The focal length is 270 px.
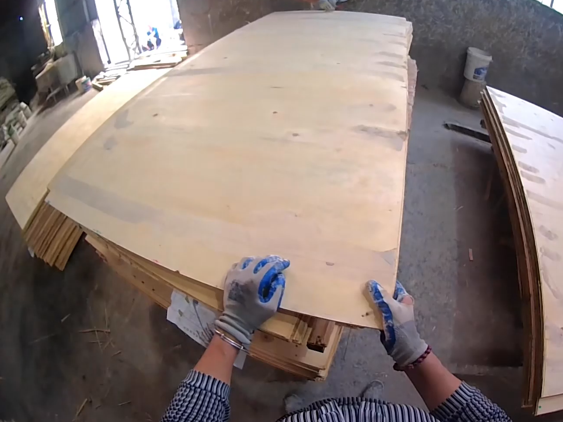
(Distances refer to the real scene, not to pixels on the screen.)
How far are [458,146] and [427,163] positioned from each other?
1.348ft

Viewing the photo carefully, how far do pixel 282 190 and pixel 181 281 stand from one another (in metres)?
0.29

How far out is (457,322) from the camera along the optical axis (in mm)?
1171

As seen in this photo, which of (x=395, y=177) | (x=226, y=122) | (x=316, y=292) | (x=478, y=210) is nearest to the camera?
(x=316, y=292)

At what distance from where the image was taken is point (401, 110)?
72.2 cm

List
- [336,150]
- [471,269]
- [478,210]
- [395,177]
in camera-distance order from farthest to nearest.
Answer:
1. [478,210]
2. [471,269]
3. [336,150]
4. [395,177]

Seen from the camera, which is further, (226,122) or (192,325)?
(226,122)

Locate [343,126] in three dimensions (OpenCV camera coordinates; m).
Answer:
(0.166, -0.236, 0.706)

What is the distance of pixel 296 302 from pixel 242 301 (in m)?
0.09

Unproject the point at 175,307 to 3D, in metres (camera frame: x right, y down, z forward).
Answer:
(-0.236, 0.203, 0.515)

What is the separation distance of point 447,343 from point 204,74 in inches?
73.94

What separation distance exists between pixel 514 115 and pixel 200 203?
7.299ft

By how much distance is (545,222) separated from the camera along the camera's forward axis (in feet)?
2.77

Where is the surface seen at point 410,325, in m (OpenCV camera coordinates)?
(0.194, 0.185, 0.358)

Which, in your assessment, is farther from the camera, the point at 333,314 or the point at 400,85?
the point at 400,85

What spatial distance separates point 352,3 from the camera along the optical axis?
7.654 feet

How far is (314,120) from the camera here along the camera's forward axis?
736 millimetres

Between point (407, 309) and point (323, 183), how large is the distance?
32.3 centimetres

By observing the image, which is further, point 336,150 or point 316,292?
point 336,150

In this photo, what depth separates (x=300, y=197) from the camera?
57.1 centimetres

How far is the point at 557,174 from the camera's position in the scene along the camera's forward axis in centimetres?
104.2

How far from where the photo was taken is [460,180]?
5.498 ft

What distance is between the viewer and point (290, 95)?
0.84m
